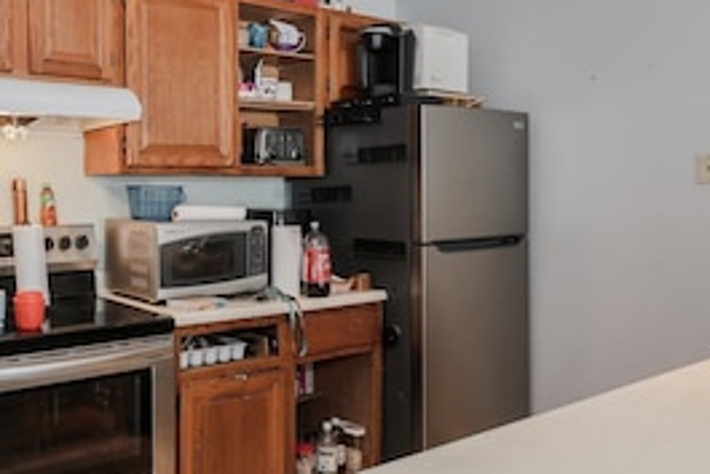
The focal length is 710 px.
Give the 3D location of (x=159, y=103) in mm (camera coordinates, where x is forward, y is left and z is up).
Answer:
(2507, 731, 499)

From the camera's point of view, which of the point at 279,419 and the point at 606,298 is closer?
the point at 279,419

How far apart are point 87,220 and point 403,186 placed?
4.10ft

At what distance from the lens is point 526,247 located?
347 centimetres

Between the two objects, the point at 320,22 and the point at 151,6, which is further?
the point at 320,22

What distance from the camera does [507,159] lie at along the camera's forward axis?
330 centimetres

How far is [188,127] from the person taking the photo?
2607 millimetres

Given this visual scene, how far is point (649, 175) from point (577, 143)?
1.02ft

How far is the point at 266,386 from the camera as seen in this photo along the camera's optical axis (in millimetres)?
2603

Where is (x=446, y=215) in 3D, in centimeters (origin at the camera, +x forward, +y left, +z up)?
(298, -31, 9)

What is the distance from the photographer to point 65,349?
6.33ft

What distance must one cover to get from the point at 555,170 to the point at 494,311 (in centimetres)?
68

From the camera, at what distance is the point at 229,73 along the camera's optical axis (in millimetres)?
2715

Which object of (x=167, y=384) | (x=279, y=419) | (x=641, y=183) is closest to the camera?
(x=167, y=384)

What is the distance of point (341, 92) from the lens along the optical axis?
316cm

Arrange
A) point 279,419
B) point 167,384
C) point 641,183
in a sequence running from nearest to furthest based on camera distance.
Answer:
point 167,384 < point 279,419 < point 641,183

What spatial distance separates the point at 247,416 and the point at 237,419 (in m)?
0.05

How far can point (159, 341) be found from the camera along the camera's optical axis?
218 centimetres

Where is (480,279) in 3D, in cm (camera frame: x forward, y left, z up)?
(320, -47, -17)

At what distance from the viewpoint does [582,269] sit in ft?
11.0

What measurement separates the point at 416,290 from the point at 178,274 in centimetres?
96

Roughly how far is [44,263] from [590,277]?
225 cm

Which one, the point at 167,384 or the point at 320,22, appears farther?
the point at 320,22
